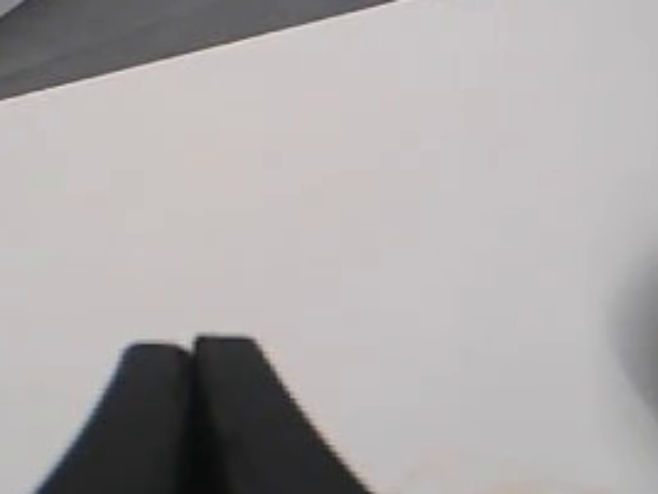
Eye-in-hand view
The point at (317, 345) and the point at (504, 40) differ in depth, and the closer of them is the point at (317, 345).
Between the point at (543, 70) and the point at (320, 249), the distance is 151 millimeters.
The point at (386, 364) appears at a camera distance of 408 millimeters.
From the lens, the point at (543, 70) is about 550 millimeters away.
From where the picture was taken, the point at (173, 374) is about 108 millimeters away.
